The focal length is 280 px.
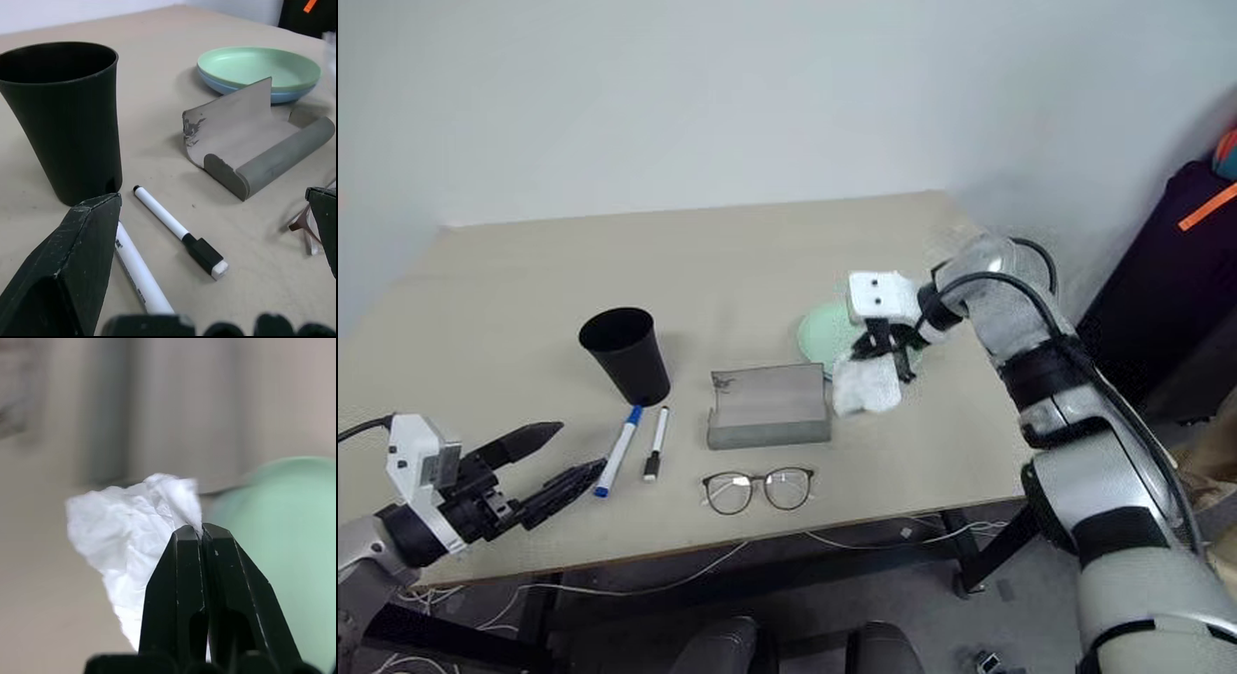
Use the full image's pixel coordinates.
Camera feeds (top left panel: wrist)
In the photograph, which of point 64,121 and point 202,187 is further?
point 202,187

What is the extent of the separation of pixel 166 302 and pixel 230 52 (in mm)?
445

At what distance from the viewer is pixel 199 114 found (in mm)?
271

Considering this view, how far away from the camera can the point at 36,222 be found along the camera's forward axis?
0.700ft

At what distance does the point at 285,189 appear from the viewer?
23.6cm

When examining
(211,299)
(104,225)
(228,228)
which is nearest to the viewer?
(104,225)

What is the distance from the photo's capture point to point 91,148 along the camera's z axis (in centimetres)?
19.4

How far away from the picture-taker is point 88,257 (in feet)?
0.239

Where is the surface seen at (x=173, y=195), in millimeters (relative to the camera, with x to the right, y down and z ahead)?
(5, 23, 233)

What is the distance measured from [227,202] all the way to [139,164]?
8.9 centimetres

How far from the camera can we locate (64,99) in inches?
6.38

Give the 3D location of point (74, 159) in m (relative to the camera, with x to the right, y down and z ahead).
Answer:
(-0.063, -0.006, 0.192)

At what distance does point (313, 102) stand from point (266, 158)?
0.631ft

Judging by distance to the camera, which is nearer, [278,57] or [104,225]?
[104,225]

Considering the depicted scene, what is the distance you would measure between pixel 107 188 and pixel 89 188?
14mm

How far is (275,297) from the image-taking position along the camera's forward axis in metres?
0.165

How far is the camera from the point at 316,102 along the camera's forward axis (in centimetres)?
36.7
